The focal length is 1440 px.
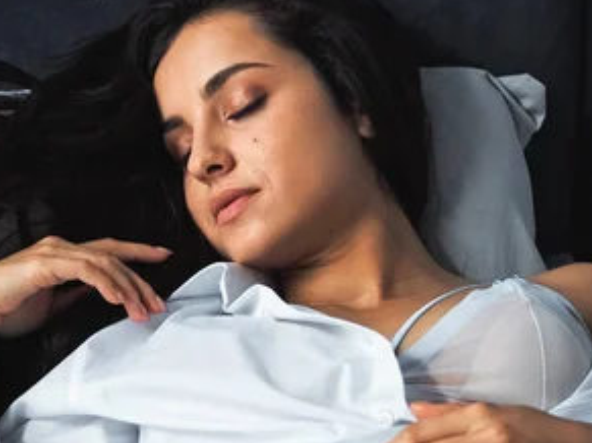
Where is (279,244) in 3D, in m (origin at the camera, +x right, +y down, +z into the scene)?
(-0.02, 0.02, 1.42)

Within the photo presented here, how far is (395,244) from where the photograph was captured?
152cm

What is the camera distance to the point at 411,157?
1587 millimetres

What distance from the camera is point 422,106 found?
1613 millimetres

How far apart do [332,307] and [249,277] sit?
91 millimetres

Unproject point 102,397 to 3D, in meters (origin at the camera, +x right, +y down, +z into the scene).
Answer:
(-0.18, 0.16, 1.31)

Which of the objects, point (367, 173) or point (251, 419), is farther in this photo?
point (367, 173)

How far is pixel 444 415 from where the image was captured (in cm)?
121

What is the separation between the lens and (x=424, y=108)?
1.63 meters

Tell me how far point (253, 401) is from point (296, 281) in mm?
257

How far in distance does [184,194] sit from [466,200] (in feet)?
1.08

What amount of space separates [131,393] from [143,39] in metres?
0.45

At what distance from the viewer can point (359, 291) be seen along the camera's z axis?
1484 mm

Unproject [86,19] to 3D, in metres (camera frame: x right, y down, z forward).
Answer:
(-0.26, -0.25, 1.75)

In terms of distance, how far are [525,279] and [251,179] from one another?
31 cm

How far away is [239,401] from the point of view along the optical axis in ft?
4.22

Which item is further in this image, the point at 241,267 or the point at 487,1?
the point at 487,1

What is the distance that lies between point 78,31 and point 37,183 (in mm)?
303

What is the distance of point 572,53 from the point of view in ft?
5.97

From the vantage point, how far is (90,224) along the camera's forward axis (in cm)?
154

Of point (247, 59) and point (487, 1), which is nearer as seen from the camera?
point (247, 59)
